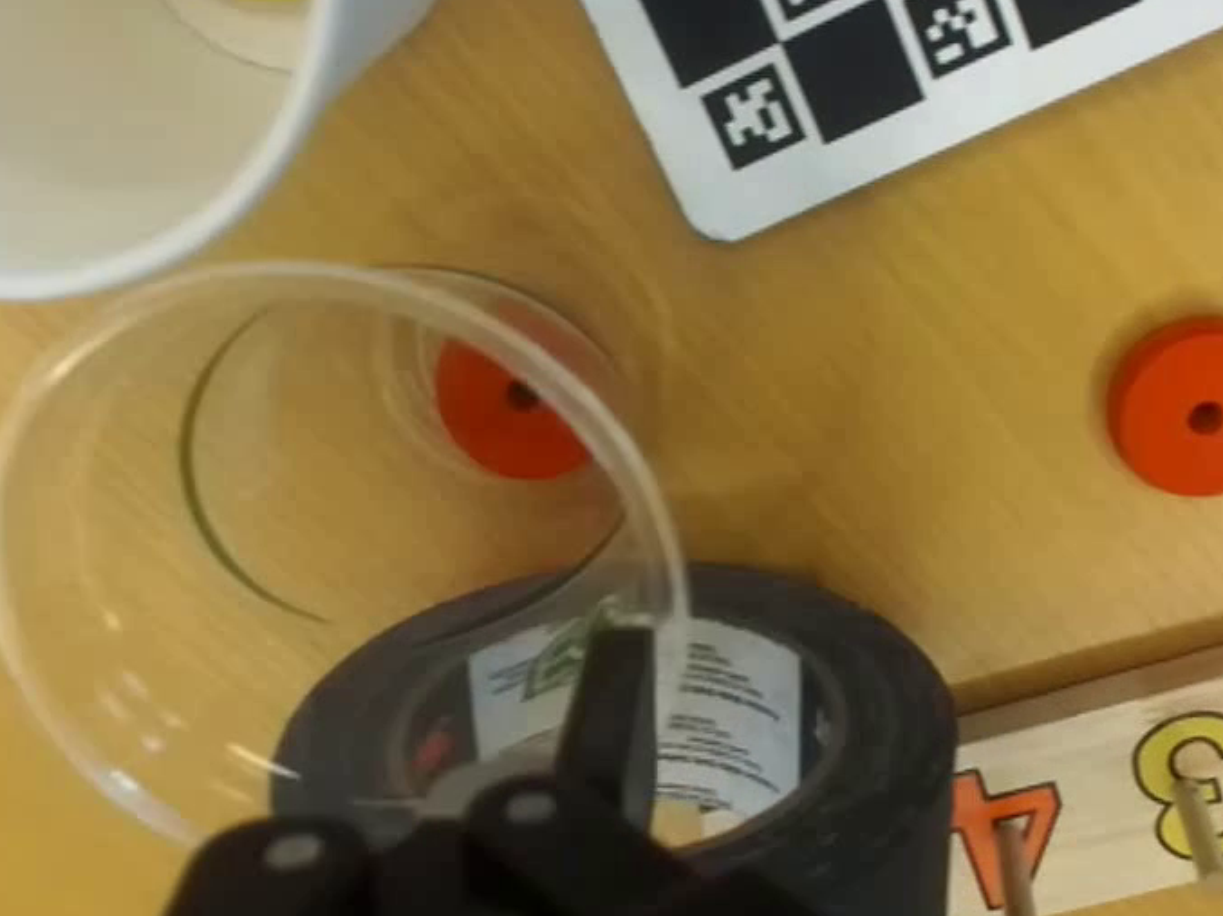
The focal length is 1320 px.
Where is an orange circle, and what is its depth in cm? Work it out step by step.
Location: (497, 416)
Edge pixels: (435, 365), (561, 476)
Apparent span = √((561 − 435)² + (476 − 365)²) = 168 px
True span ≈ 3.4 cm
Distance from the camera = focal length × true span / apparent span = 1320 × 3.4 / 168 = 26.7 cm
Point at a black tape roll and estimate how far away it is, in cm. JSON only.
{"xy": [851, 841], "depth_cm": 20.9}
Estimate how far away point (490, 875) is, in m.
0.11
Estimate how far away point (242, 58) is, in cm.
24.7
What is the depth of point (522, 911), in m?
0.11
